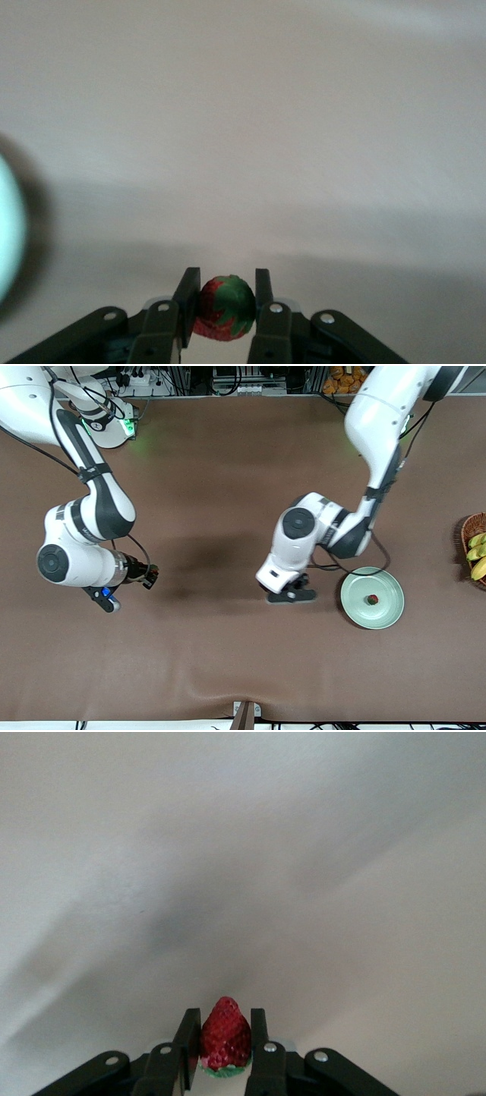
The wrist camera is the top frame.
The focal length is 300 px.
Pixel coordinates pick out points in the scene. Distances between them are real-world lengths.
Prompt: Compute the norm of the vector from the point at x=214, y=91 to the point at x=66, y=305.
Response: about 231 mm

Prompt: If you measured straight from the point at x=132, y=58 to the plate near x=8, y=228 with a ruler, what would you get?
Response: about 180 mm

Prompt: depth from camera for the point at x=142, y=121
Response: about 264 mm

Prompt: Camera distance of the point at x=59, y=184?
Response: about 260 mm

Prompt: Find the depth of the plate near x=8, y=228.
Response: about 242 mm

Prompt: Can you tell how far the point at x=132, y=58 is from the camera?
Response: about 266 mm

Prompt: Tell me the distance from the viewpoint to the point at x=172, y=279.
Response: about 261 mm

